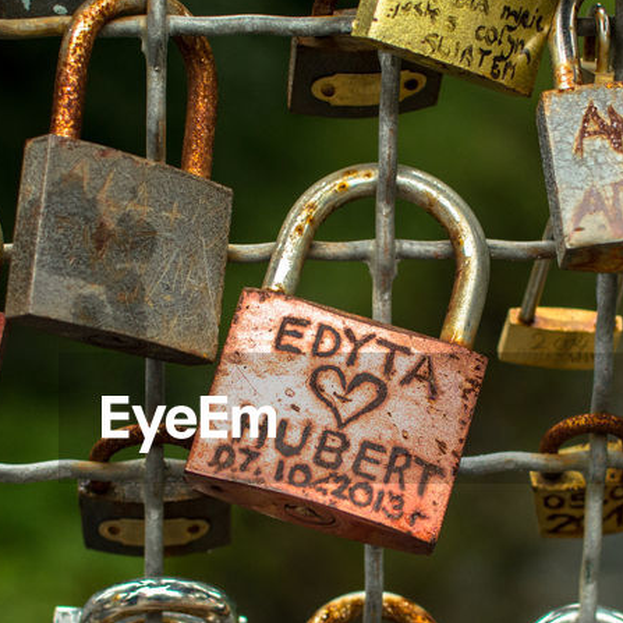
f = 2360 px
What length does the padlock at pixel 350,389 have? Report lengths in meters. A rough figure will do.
About 0.08 m.
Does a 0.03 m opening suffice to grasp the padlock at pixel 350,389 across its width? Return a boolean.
False
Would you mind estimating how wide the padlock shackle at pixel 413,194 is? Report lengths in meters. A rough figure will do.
About 0.04 m.
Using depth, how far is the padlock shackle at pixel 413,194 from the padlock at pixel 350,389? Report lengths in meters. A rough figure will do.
About 0.05 m.
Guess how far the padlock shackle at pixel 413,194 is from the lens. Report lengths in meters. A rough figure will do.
About 0.51 m.
